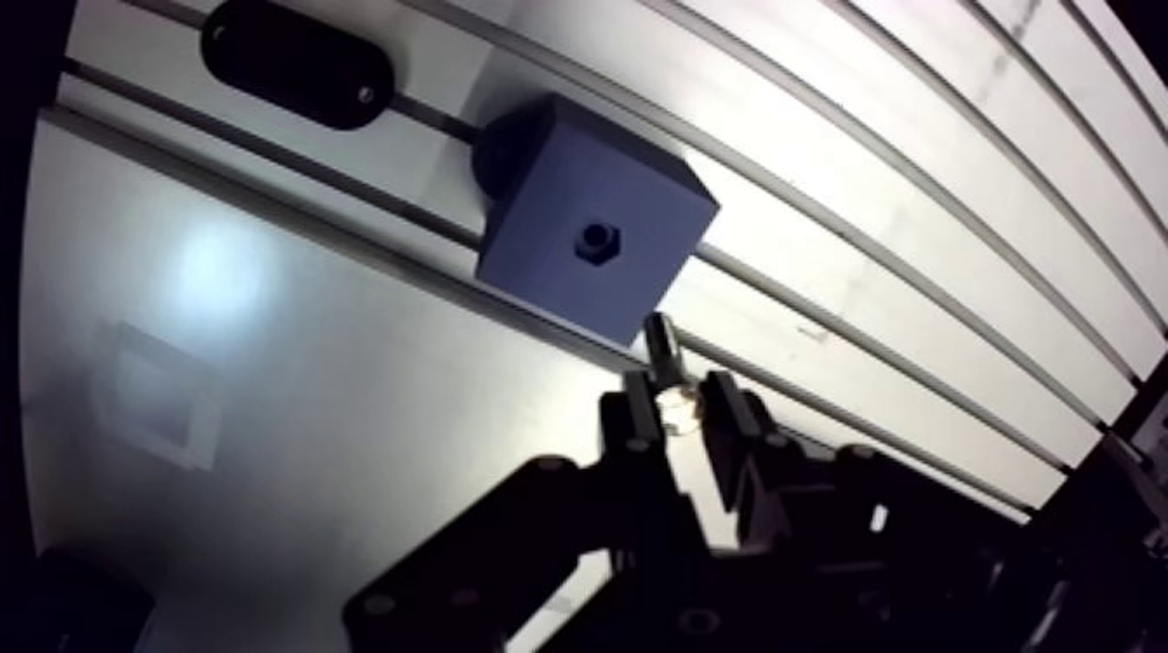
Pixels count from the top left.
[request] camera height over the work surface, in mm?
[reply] around 312 millimeters
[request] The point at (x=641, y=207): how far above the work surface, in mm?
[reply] around 64 millimeters
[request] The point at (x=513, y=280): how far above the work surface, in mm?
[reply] around 64 millimeters
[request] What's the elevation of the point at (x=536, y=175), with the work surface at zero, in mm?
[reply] around 64 millimeters
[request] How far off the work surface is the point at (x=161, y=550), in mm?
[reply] around 0 millimeters
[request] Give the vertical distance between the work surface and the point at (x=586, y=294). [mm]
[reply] around 64 millimeters
